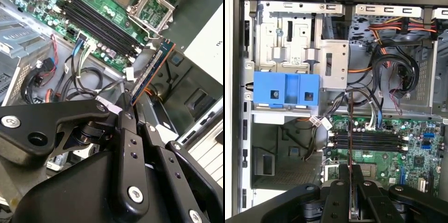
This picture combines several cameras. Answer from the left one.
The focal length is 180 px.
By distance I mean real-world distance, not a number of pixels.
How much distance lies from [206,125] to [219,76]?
2.76 inches

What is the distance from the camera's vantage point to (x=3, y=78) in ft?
1.210

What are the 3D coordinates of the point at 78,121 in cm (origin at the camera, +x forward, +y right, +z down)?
(9.4, -1.7, 0.5)

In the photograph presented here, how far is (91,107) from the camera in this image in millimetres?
105

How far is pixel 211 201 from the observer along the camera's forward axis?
3.26 inches

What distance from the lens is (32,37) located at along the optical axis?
0.298 m

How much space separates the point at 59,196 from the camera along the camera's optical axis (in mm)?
58

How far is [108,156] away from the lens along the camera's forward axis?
0.084m

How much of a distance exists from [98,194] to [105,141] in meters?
0.046

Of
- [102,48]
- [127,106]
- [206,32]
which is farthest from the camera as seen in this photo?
[102,48]

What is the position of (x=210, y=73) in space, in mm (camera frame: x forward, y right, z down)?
(225, 125, -47)

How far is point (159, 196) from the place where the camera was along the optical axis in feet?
0.244

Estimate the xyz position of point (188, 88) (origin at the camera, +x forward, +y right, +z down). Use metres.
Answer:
(0.346, 0.148, -0.044)

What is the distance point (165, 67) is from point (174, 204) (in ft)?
1.132

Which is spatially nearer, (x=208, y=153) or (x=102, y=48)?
(x=102, y=48)

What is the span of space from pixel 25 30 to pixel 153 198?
12.87 inches

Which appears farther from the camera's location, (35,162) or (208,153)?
(208,153)

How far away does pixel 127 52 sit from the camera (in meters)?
0.346

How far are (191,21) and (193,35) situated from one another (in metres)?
0.036

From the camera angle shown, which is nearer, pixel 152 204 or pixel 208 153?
pixel 152 204

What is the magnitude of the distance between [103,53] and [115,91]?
0.261 feet

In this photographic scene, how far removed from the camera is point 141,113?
0.141 metres

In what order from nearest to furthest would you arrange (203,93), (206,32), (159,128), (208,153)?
(206,32), (203,93), (159,128), (208,153)
